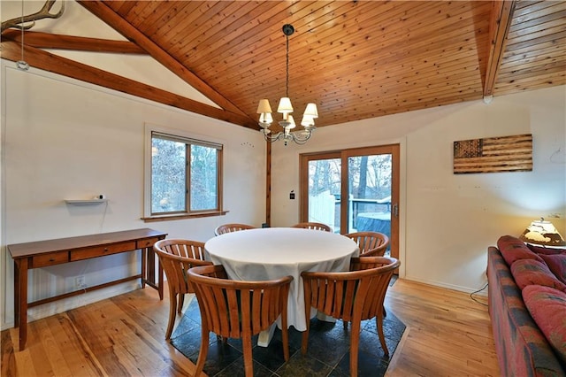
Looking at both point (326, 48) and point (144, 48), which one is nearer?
point (326, 48)

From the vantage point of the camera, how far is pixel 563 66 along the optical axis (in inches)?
93.9

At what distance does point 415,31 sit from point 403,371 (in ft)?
9.57

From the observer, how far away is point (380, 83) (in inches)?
121

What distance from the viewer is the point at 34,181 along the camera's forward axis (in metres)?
2.41

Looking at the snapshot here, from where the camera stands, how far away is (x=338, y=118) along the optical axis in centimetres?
402

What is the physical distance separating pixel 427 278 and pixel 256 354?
262cm

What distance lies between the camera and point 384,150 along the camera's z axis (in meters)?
3.71

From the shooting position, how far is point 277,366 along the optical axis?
178cm

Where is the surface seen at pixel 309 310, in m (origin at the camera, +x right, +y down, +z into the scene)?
(0.19, 0.90, 1.81)

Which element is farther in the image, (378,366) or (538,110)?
(538,110)

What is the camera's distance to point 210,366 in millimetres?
1784

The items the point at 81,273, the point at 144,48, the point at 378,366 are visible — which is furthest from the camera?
the point at 144,48

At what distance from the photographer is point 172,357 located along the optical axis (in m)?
1.88

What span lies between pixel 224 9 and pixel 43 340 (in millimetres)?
3530

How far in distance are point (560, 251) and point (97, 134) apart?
480 cm

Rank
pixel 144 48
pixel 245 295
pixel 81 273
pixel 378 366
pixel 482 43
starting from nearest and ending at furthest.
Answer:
pixel 245 295
pixel 378 366
pixel 482 43
pixel 81 273
pixel 144 48

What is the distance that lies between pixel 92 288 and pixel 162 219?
1.05m

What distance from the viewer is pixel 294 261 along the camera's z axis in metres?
1.76

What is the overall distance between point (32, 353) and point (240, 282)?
1941mm

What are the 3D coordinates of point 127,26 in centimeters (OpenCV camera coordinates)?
(-200, -209, 313)

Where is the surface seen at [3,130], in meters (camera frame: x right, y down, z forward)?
(-2.59, -0.54, 2.25)

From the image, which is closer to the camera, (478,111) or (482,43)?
(482,43)
